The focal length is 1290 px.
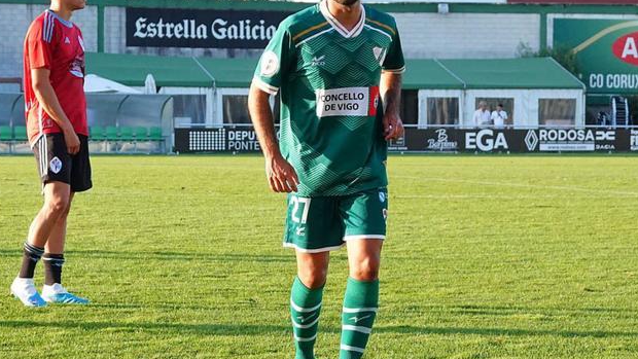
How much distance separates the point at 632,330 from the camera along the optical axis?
661cm

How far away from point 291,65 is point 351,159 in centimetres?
44

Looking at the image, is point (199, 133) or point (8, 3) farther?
point (8, 3)

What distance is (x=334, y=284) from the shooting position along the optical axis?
27.7ft

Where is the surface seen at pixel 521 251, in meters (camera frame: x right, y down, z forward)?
(1.66, 0.59, 10.55)

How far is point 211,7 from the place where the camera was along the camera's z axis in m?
51.7

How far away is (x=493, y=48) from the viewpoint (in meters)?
53.0

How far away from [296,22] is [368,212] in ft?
2.63

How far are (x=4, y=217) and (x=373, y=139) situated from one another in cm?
922

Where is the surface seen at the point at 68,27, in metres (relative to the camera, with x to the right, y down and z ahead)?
(-1.46, -0.89, 7.58)

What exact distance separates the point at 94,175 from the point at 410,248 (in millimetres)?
13332

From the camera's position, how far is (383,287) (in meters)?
8.25

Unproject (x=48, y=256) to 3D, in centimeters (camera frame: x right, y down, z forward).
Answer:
(-164, 47, 790)

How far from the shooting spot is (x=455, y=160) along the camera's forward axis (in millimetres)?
30615

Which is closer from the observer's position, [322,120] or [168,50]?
[322,120]

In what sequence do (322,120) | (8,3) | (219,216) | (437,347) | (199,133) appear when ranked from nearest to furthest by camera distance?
(322,120), (437,347), (219,216), (199,133), (8,3)

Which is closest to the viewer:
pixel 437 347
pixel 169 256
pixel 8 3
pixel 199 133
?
pixel 437 347

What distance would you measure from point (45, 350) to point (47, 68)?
6.58 feet

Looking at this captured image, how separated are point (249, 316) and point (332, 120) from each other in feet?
7.14

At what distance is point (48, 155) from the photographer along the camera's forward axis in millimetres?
7635

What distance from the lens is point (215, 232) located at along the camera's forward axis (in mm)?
12223

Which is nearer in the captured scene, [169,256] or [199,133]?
[169,256]

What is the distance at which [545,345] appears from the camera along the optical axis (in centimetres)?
619
